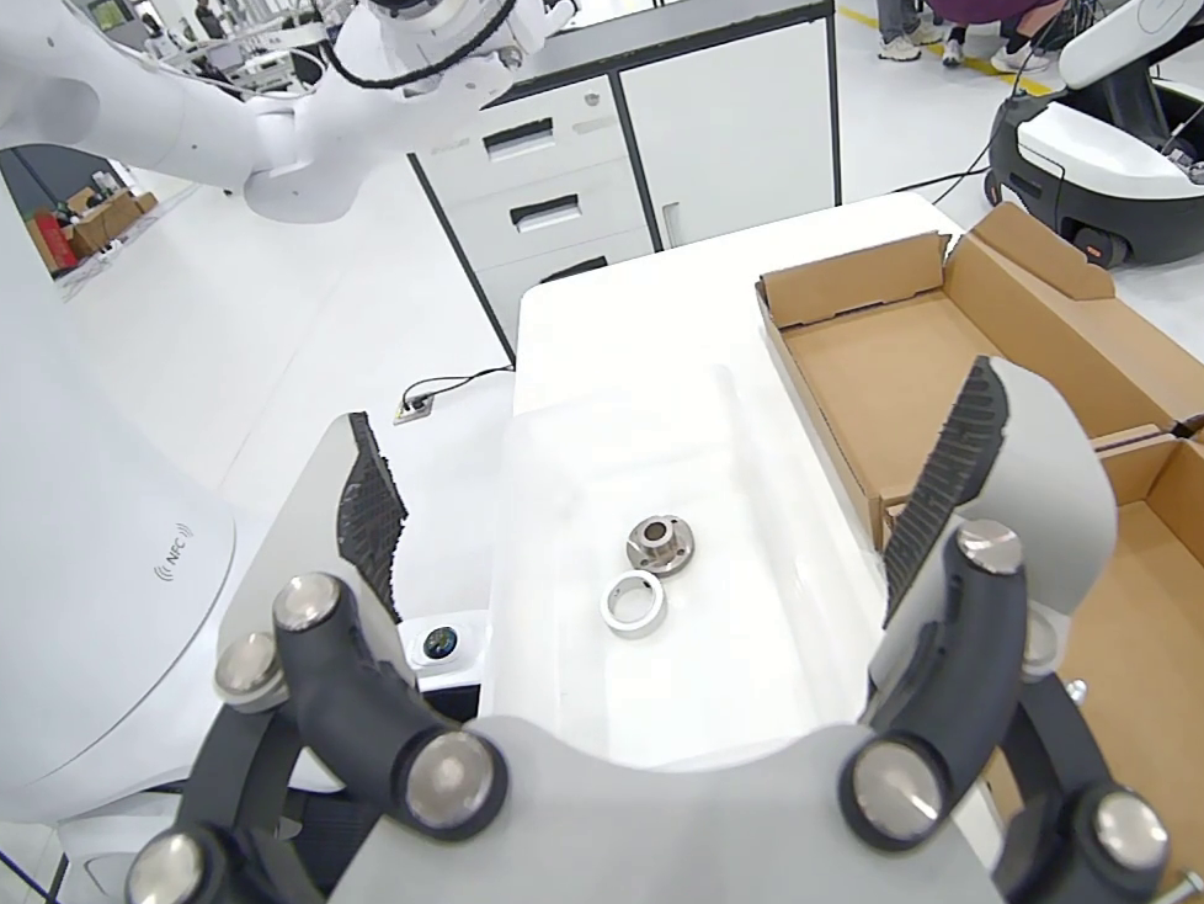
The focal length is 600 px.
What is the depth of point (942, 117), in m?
2.727
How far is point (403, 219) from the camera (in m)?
3.012
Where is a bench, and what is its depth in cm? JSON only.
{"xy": [664, 343], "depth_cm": 70.8}
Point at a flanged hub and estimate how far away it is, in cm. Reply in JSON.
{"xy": [659, 538], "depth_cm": 48.7}
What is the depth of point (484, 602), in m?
1.197
